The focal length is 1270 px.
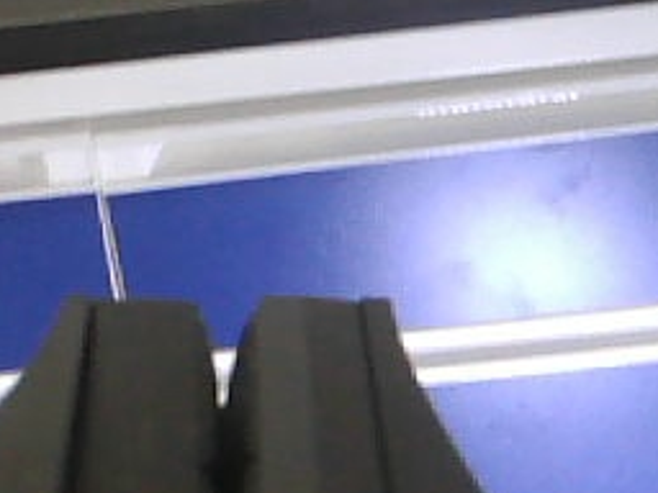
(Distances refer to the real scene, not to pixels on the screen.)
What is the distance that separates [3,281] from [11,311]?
0.015 meters

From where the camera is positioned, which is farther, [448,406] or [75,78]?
[448,406]

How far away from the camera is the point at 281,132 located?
536mm

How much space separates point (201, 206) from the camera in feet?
1.833

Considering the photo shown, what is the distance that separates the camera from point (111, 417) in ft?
0.338

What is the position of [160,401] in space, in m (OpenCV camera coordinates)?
(-0.014, 0.013, 0.105)

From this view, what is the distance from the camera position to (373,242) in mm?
575

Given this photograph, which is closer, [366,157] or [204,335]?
[204,335]

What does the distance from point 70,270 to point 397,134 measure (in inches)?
6.17

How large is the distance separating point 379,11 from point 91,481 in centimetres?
40.8

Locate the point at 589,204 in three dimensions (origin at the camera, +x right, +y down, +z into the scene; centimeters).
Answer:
(11.6, -2.0, 58.3)

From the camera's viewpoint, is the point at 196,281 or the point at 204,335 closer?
the point at 204,335

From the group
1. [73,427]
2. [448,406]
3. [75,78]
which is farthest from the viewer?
[448,406]

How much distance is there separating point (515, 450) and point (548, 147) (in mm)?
194

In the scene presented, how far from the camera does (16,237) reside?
0.551 m

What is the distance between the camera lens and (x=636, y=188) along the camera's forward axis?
0.578 metres

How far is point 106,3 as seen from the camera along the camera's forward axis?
0.476m

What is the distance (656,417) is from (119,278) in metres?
0.288

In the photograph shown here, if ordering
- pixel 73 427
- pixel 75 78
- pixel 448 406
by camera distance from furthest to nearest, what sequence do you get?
1. pixel 448 406
2. pixel 75 78
3. pixel 73 427

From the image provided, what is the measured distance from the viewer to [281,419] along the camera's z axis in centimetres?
10.0

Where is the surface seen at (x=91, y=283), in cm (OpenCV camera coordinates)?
(-10.8, 1.7, 57.9)

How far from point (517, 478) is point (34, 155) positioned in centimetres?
32.4

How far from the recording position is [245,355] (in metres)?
0.110
